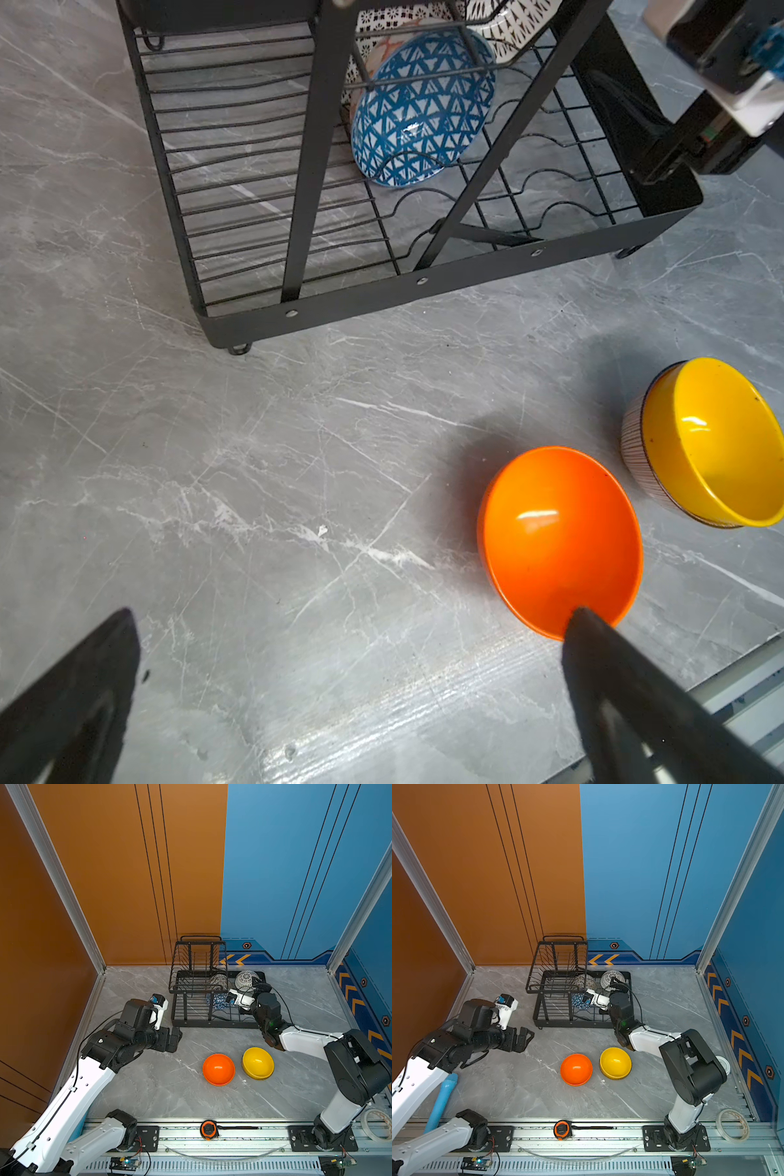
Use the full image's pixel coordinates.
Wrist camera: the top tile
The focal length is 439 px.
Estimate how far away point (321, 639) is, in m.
0.293
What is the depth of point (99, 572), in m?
0.281
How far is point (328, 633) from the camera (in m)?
0.295
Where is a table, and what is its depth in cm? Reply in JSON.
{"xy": [15, 340], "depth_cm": 30.6}
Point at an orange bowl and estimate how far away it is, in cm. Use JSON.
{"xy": [558, 536], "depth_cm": 32.0}
